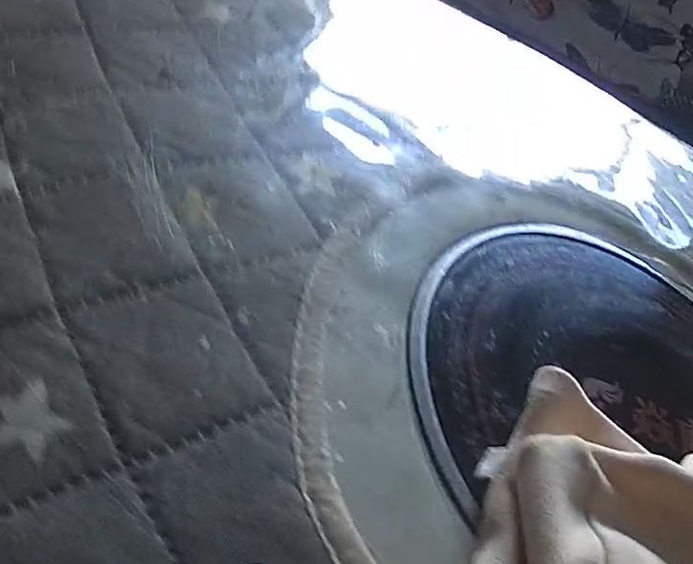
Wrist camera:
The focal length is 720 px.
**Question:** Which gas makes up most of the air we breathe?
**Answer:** Nitrogen

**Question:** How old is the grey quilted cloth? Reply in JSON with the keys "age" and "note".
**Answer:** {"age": null, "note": "The cloth's age can't be told from the photo."}

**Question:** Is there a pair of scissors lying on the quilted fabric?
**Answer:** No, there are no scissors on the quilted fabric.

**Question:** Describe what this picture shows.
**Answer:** A hand reaches over a dark round surface with a pale border, next to grey quilted fabric with stars on it, with bright light glaring off a shiny clear covering.

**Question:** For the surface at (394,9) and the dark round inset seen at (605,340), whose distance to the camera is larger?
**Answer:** the surface at (394,9)

